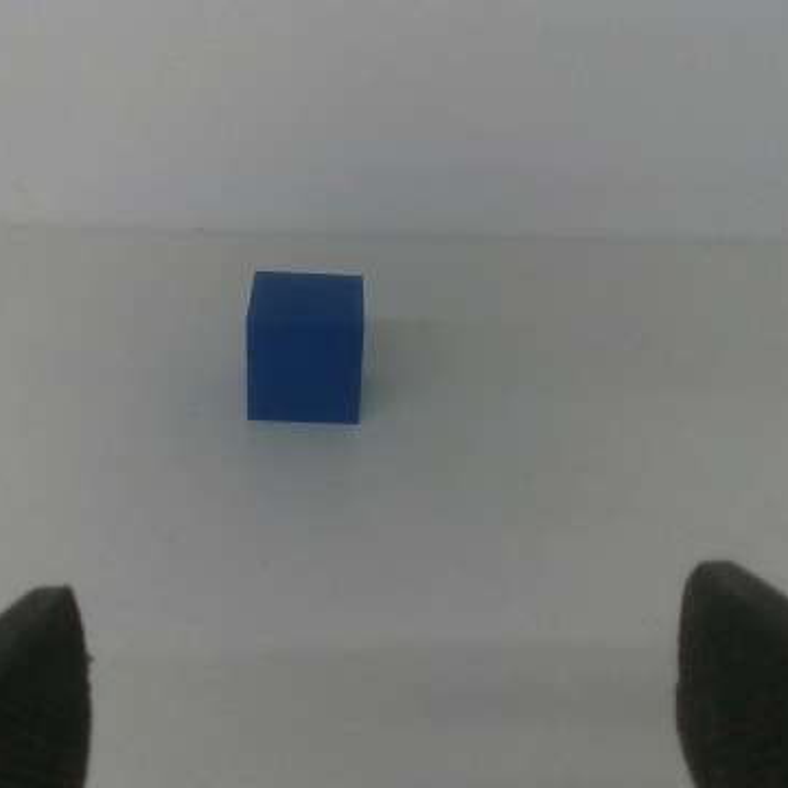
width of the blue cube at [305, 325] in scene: 5 cm
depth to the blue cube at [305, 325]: 41 cm
